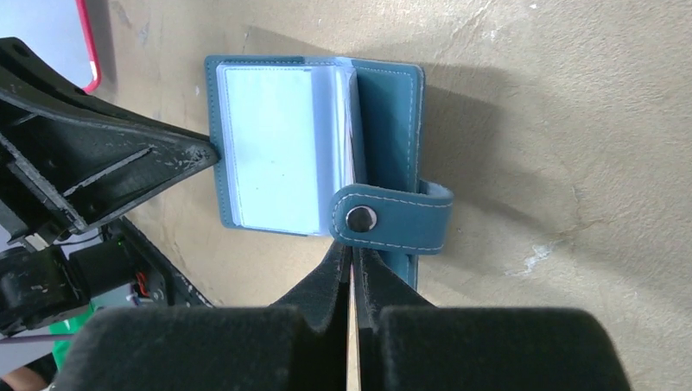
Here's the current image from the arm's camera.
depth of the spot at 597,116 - 0.124 m
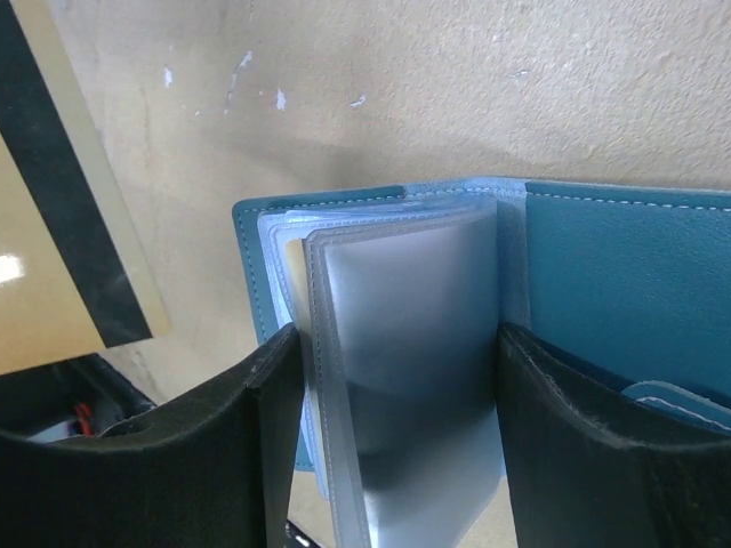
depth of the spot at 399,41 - 0.145 m
